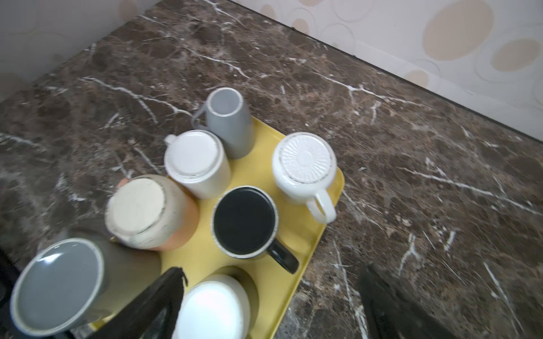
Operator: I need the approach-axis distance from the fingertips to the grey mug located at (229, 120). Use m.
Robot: 0.218
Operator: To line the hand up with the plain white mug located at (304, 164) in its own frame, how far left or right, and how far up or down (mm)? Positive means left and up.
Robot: [-49, -28]
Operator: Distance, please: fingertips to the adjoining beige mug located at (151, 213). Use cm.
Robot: 19.1
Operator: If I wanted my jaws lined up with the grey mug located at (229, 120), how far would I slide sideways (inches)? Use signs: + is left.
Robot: +2.3
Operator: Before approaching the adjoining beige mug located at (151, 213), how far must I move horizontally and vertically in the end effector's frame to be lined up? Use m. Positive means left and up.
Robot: [+0.138, -0.059]
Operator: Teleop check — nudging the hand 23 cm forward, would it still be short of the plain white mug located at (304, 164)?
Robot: no
